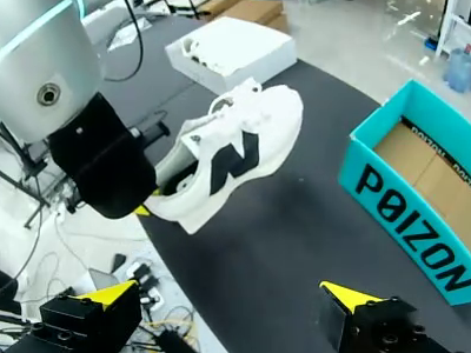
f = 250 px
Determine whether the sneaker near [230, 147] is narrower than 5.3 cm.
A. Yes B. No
B

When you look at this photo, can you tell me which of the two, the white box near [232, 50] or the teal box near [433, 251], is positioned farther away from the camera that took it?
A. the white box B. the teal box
A

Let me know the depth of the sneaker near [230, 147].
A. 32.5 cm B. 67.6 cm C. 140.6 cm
A

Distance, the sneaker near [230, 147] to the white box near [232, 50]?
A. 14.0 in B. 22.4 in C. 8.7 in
B

